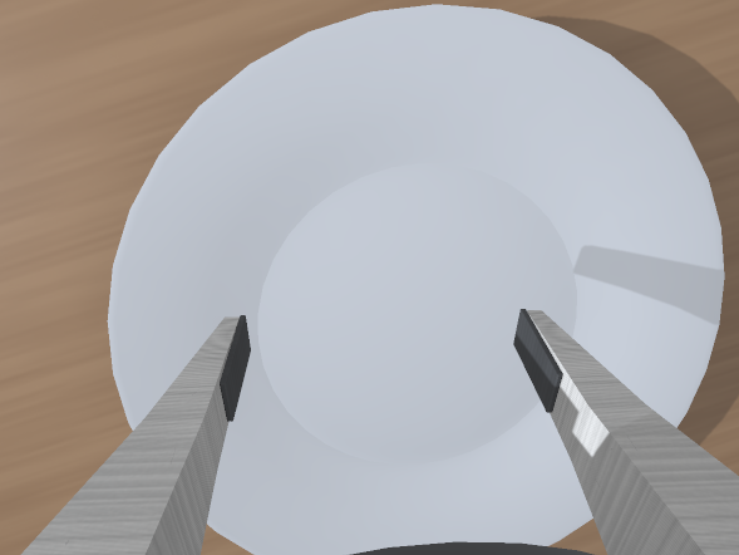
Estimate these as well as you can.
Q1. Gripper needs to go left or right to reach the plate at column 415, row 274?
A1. right

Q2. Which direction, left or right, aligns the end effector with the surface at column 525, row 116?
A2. right

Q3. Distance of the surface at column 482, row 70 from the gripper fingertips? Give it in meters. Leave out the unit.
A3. 0.10

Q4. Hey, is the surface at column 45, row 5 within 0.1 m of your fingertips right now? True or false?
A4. False

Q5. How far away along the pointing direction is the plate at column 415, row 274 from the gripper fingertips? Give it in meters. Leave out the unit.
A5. 0.07

